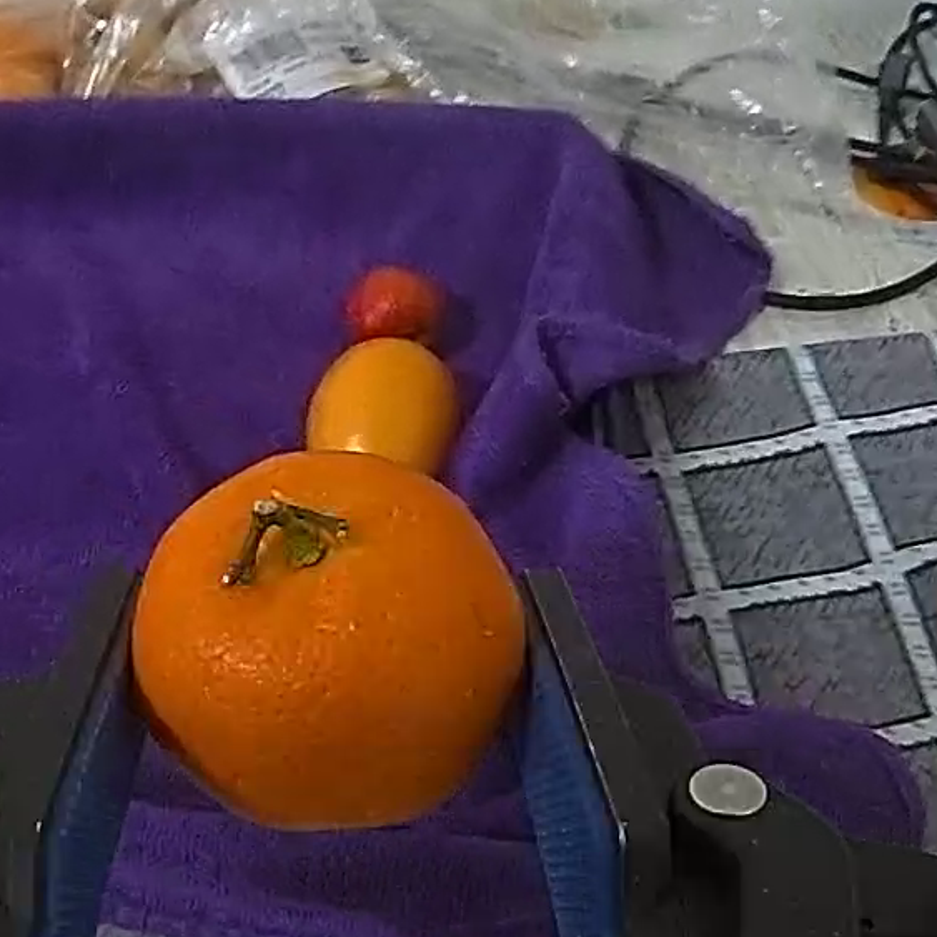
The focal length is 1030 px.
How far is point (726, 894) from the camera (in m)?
0.065
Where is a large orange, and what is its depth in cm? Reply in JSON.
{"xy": [323, 609], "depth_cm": 9.0}
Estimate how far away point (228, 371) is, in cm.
25.1
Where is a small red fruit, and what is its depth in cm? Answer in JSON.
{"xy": [396, 302], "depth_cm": 24.1}
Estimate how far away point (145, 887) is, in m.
0.143
